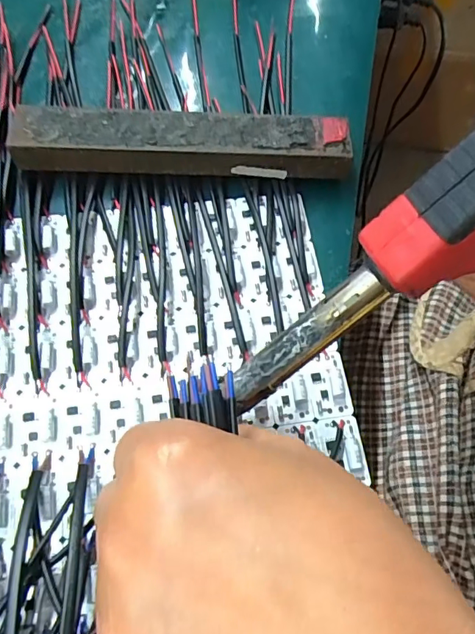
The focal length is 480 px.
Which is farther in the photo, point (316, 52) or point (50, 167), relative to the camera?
point (316, 52)

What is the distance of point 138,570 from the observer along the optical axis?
11.7cm

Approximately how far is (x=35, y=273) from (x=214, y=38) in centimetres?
21.6

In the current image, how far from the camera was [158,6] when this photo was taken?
14.72 inches

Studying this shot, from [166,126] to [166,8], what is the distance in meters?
0.15

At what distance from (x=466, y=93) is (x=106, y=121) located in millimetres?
1171

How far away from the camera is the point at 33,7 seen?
375 millimetres

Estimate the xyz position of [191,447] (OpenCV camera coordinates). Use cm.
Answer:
(-1.2, 3.5, 12.7)

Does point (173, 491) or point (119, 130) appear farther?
point (119, 130)

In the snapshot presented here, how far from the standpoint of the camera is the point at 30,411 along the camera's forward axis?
9.13 inches

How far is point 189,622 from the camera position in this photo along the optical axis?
113 millimetres

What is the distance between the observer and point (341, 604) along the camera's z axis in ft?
0.35

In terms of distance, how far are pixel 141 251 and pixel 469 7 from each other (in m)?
1.03

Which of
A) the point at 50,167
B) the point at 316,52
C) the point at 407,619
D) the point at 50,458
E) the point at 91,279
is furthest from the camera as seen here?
the point at 316,52

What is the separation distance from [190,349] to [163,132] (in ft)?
0.42

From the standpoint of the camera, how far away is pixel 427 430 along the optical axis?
1.018 feet

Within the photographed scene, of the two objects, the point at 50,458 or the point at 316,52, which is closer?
the point at 50,458

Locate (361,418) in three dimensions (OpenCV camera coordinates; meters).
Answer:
(0.094, 0.078, 0.353)

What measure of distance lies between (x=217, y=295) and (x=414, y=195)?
125 mm

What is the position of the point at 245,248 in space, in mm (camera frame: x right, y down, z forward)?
(5, -37, 276)

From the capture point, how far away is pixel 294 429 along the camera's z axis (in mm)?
227

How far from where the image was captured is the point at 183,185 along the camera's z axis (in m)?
0.29

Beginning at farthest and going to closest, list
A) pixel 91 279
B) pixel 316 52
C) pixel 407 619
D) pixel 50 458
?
pixel 316 52, pixel 91 279, pixel 50 458, pixel 407 619
